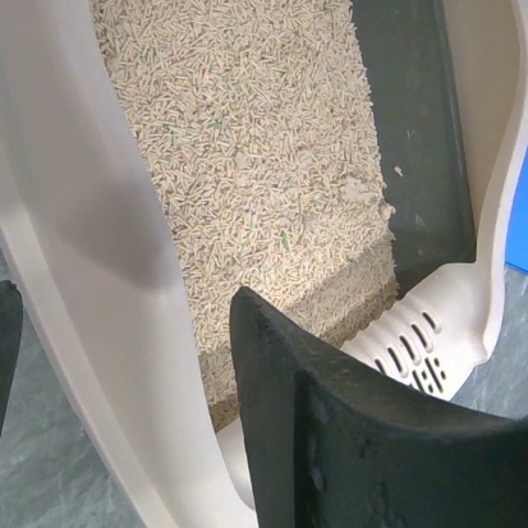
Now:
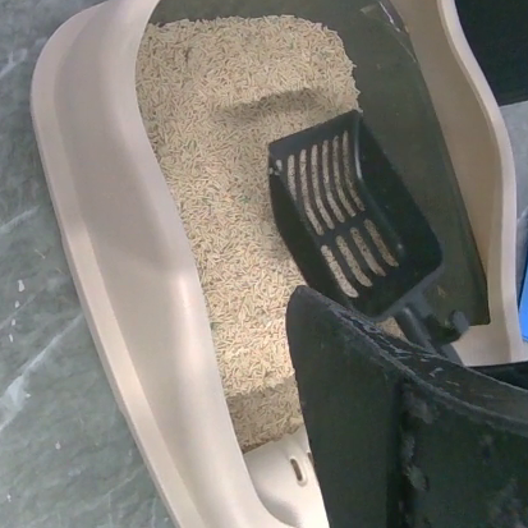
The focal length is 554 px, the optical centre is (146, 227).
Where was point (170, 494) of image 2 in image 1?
[137, 500]
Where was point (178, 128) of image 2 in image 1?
[133, 32]
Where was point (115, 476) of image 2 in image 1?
[66, 455]
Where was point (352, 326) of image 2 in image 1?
on the gripper
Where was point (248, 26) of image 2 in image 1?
out of view
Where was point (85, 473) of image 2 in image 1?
[30, 458]
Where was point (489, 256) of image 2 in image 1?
[487, 192]
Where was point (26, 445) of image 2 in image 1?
out of view
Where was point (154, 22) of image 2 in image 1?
out of view
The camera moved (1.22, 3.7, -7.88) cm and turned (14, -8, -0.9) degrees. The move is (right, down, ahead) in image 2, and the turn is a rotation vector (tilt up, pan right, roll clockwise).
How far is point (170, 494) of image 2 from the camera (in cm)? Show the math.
Match in image 1: (137, 500)
Lens distortion: small
Without the rotation = (137, 500) rotated by (-14, 8, 0.9) degrees = (214, 699)
Disparity in y = 699 − 494 = 205 px
Pixels from centre = 699 − 227 = 472 px
Depth = (focal length × move down − pixels from centre × move ahead) ÷ disparity = (554 × 3.7 − 472 × (-7.88)) ÷ 205 = (2049.8 − (-3719.36)) ÷ 205 = 5769.16 ÷ 205 = 28.1 cm
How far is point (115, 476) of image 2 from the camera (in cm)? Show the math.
Match in image 1: (66, 455)
Lens distortion: small
Without the rotation = (66, 455) rotated by (-14, 8, 0.9) degrees = (133, 630)
Disparity in y = 630 − 476 = 154 px
Pixels from centre = 630 − 227 = 403 px
Depth = (focal length × move down − pixels from centre × move ahead) ÷ disparity = (554 × 3.7 − 403 × (-7.88)) ÷ 154 = (2049.8 − (-3175.64)) ÷ 154 = 5225.44 ÷ 154 = 33.9 cm
